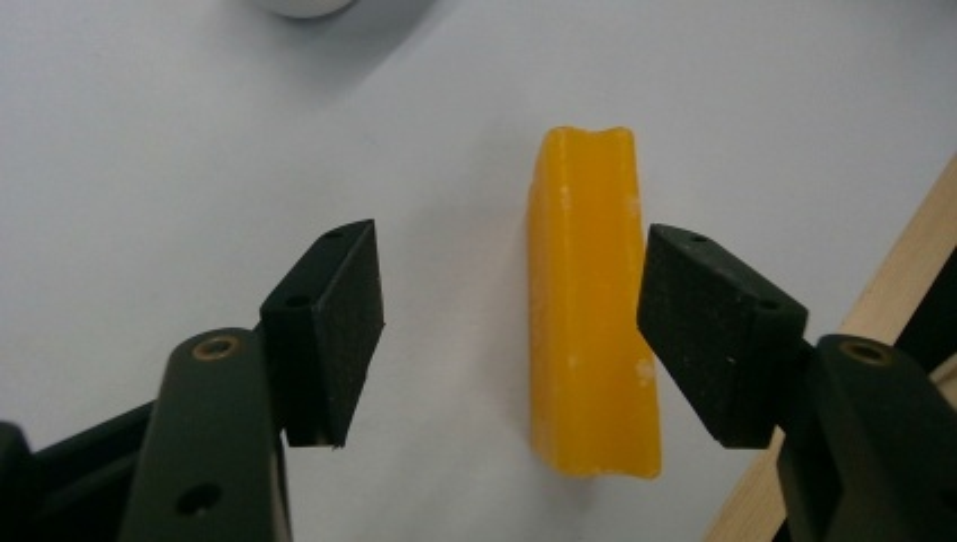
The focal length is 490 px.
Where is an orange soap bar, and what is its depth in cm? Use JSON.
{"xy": [596, 434], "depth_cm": 14.1}
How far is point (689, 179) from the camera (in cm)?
23.2
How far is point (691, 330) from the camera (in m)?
0.091
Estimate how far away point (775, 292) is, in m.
0.078
